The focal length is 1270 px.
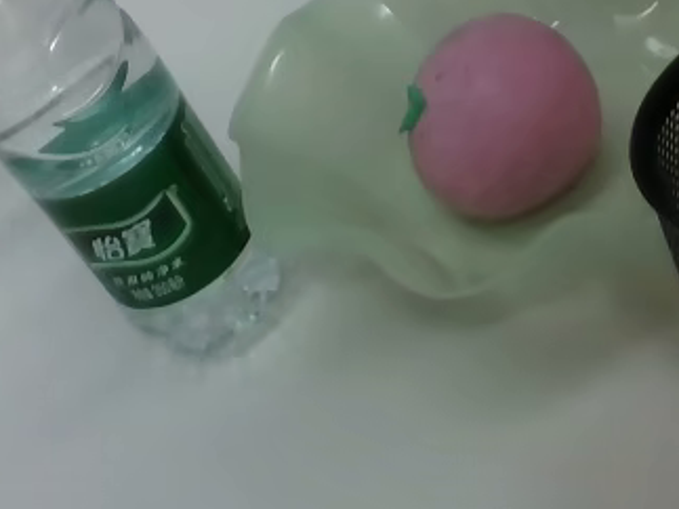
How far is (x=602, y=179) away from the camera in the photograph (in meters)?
0.415

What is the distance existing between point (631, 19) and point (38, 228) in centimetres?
26.5

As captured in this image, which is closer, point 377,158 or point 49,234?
point 377,158

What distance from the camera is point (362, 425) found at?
1.284 feet

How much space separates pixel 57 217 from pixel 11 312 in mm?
130

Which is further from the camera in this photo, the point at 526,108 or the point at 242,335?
the point at 242,335

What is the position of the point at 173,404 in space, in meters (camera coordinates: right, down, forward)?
(-0.057, 0.052, 0.436)

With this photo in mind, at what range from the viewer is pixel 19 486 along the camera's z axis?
0.439m

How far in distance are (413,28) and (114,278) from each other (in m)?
0.157

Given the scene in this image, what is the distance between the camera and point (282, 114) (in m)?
0.452

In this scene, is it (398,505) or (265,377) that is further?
(265,377)

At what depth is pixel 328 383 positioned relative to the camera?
1.345 ft

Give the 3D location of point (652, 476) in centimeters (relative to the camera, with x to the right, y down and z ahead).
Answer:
(8.2, 5.8, 33.5)

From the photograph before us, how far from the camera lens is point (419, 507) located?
14.15 inches

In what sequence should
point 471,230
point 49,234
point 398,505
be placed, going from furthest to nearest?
point 49,234 → point 471,230 → point 398,505

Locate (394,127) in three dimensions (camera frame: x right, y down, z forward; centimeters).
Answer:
(2.0, -4.7, 46.7)

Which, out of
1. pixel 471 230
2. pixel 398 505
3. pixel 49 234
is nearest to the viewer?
pixel 398 505

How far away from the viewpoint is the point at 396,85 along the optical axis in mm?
479

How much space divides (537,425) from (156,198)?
135 mm

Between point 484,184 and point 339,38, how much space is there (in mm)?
107

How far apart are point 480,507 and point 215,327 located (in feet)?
0.411

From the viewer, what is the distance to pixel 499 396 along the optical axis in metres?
0.376

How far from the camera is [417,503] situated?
1.185ft
